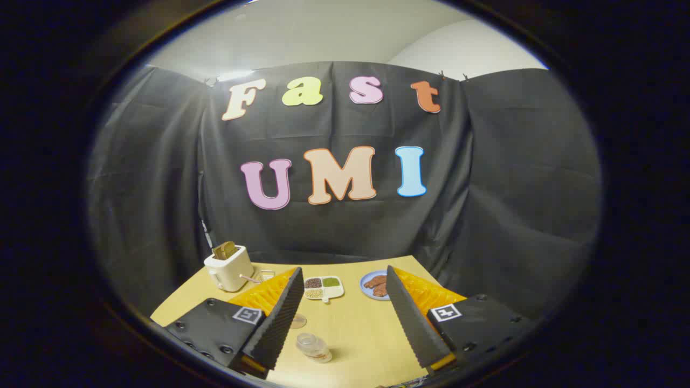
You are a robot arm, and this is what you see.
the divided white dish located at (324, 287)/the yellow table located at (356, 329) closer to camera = The yellow table.
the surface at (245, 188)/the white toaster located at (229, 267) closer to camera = The white toaster located at (229, 267).
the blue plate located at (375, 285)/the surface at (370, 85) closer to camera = The blue plate located at (375, 285).
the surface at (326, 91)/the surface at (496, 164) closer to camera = The surface at (496, 164).
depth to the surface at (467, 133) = 79.7 cm.
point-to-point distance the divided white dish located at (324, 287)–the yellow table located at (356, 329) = 25.0 cm.
